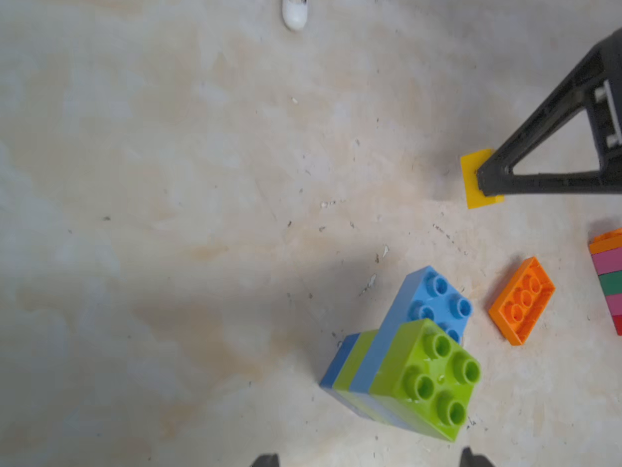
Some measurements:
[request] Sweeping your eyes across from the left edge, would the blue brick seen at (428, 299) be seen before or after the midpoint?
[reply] after
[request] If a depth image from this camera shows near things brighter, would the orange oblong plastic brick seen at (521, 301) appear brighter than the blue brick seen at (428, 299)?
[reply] no
